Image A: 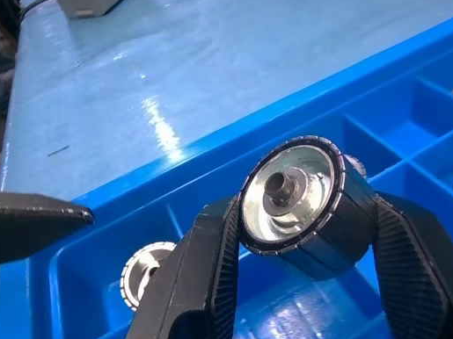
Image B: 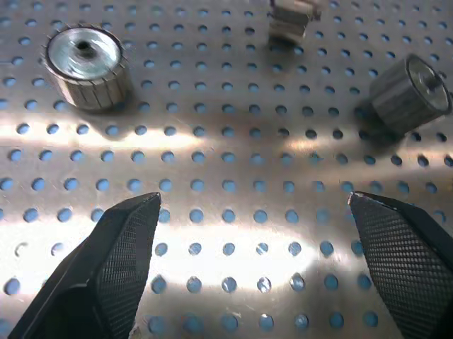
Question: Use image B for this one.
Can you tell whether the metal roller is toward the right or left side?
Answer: Left.

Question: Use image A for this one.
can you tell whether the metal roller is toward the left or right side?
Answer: Right.

